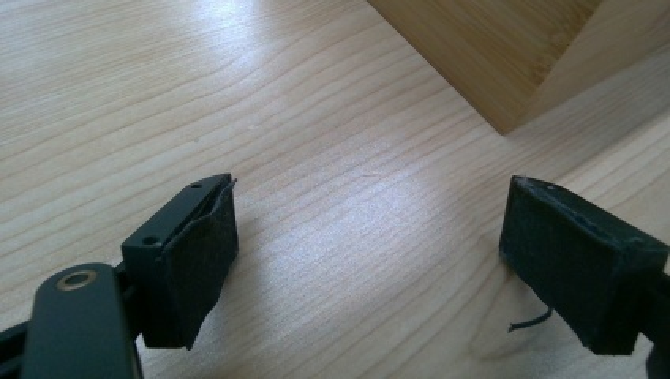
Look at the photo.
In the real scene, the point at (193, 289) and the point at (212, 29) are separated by 120 millimetres, point to point.
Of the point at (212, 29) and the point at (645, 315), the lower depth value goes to the point at (645, 315).
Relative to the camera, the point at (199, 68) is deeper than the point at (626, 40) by 29 millimetres.
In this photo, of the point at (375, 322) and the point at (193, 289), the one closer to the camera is the point at (193, 289).
